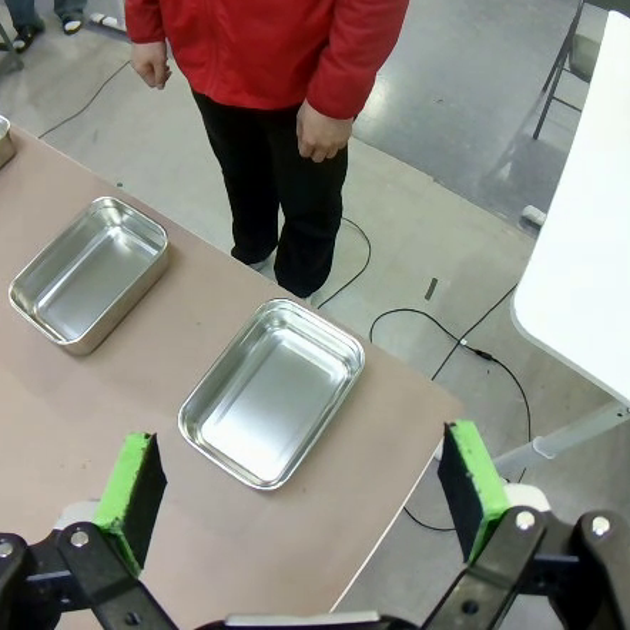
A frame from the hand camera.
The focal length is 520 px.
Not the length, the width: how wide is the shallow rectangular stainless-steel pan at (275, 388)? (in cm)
around 13.2 cm
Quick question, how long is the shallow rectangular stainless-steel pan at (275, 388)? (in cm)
around 18.9 cm
